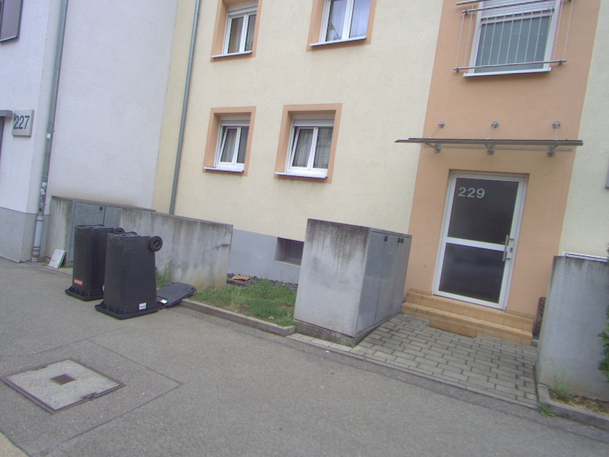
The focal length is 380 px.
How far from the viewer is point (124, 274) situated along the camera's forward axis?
4.57m

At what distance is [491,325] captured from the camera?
5.69m

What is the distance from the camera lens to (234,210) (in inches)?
338

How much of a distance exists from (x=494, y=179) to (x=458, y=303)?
2.01 m

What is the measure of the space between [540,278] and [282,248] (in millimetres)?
4681

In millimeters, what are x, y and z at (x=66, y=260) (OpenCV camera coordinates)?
(-4750, 611, 7269)

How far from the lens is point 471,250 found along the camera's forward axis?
638 cm

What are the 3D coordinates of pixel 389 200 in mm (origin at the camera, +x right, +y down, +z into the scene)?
(1535, -487, 6915)

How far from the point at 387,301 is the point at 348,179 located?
2.59 m

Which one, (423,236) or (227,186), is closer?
(423,236)

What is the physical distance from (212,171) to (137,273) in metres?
4.66

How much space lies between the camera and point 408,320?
5747mm

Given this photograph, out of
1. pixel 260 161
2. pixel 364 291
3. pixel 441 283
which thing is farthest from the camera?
pixel 260 161

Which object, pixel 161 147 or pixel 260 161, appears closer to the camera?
pixel 260 161

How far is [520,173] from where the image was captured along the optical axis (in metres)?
5.91

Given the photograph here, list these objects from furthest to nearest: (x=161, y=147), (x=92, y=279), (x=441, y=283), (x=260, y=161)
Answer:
(x=161, y=147) > (x=260, y=161) > (x=441, y=283) > (x=92, y=279)

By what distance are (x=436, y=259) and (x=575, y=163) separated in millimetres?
2344

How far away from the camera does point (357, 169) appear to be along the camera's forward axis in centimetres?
721

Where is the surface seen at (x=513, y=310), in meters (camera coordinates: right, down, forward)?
(3.19, 1.21, 5.89)

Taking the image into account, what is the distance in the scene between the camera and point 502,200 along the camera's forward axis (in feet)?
46.6

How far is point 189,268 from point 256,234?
249 cm

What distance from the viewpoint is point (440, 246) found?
6.56m

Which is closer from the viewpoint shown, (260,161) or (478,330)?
(478,330)
